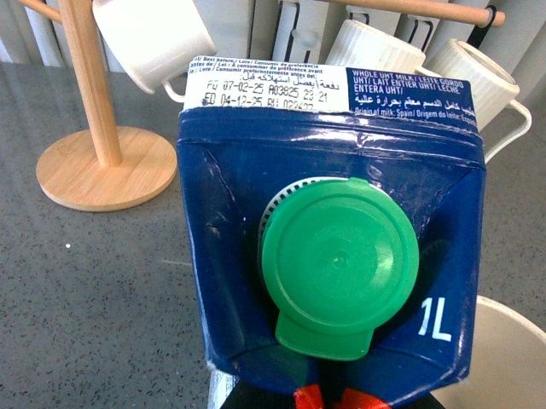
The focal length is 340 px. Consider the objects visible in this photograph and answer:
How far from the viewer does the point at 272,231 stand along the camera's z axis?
6.5cm

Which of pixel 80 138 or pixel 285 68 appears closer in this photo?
pixel 285 68

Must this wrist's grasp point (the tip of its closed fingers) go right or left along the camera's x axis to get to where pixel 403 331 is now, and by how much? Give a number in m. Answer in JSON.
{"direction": "right", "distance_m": 0.018}

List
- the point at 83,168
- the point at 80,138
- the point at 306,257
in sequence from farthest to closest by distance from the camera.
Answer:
1. the point at 80,138
2. the point at 83,168
3. the point at 306,257

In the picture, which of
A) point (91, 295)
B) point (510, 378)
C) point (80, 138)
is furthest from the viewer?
point (80, 138)

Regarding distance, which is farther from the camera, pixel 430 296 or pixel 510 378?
pixel 510 378

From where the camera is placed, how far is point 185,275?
26.8cm

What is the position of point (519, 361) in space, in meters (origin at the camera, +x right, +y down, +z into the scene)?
(0.132, 0.081, 0.181)

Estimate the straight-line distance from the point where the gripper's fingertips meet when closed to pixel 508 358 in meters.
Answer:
0.159

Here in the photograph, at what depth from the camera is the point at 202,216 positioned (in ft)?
0.234

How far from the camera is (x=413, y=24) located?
354mm

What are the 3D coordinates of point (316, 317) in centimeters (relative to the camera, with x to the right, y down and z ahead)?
(0.9, 2.1, 6.6)

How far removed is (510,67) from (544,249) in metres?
0.355

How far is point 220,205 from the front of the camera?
0.073 meters

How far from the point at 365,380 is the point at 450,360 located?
0.017m

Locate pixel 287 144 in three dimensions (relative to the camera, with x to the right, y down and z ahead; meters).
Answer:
(0.003, -0.014, 0.074)

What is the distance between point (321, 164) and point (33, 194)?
0.323 meters

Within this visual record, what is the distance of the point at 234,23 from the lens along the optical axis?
45.4 centimetres

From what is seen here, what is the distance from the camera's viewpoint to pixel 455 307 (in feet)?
0.221

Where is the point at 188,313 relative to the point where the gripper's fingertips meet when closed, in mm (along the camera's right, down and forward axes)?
(-70, 54, 143)

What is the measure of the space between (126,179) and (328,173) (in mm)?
286

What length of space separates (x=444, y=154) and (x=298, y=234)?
0.127ft

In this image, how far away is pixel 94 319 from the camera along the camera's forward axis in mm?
231

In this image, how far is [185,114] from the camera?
0.075 meters

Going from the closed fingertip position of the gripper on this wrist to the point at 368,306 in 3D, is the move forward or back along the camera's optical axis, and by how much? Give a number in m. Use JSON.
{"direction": "back", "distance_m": 0.036}

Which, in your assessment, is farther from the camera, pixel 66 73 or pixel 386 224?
pixel 66 73

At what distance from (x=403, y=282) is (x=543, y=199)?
484mm
